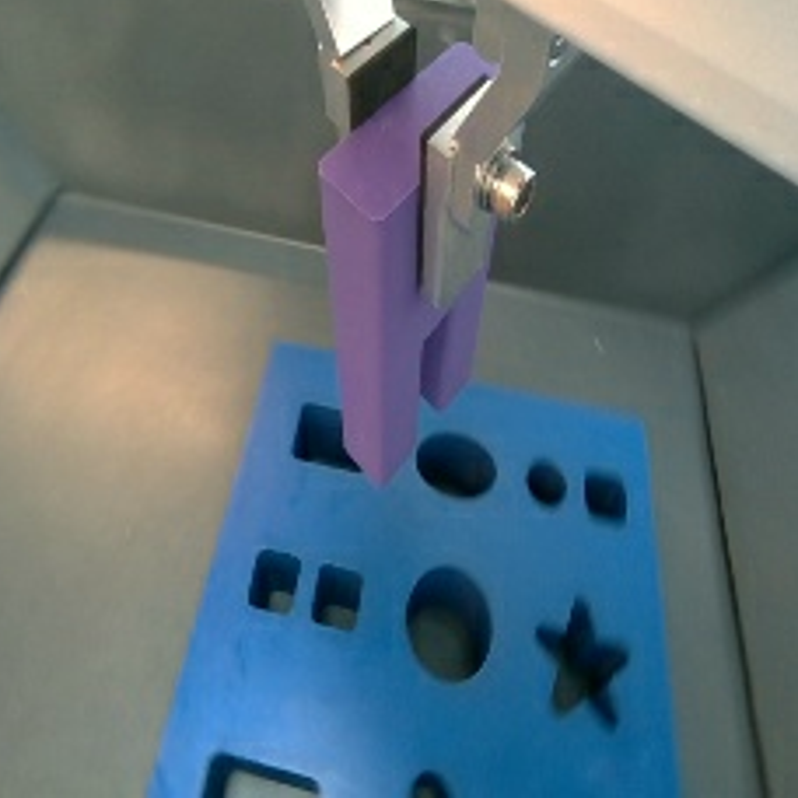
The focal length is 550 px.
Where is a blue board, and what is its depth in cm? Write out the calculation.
Location: (484, 621)
Opposite edges: (211, 572), (656, 572)
Size in pixels = 656 − 211 = 445 px
True size ≈ 23.0 cm
Depth = focal length × true size ÷ size in pixels = 550 × 23.0 ÷ 445 = 28.4 cm
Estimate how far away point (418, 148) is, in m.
0.126
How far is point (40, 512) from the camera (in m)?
0.339
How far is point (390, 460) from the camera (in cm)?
18.8
